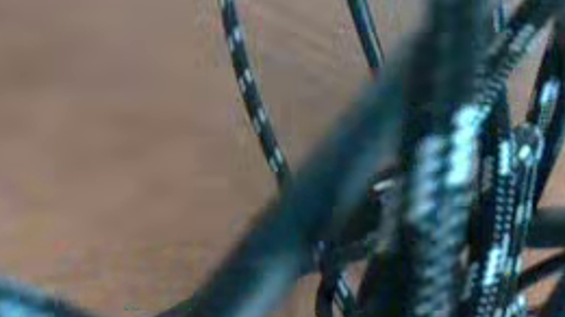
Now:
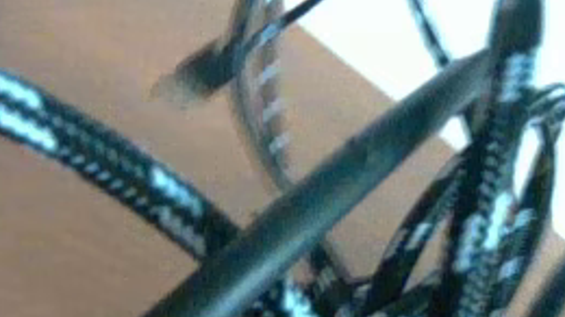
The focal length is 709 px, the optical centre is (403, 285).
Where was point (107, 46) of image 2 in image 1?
out of view
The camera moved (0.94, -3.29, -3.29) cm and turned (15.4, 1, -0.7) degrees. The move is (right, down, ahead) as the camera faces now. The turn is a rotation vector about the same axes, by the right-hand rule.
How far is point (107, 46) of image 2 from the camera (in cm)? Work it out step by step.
Same point in image 1: out of view, so can't triangulate
Depth by eye: about 31.0 cm
